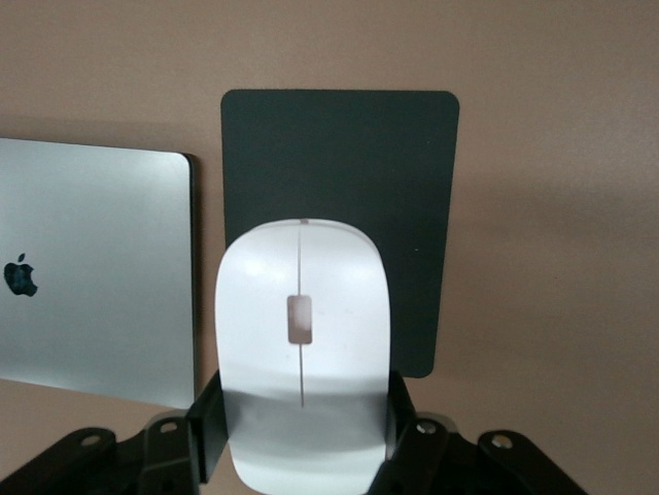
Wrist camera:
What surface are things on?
They are on a plain tan or light brown surface.
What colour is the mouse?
White.
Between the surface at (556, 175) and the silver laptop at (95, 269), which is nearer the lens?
It's the surface at (556, 175).
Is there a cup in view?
No, there isn't.
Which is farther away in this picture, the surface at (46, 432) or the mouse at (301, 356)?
The surface at (46, 432) is farther.
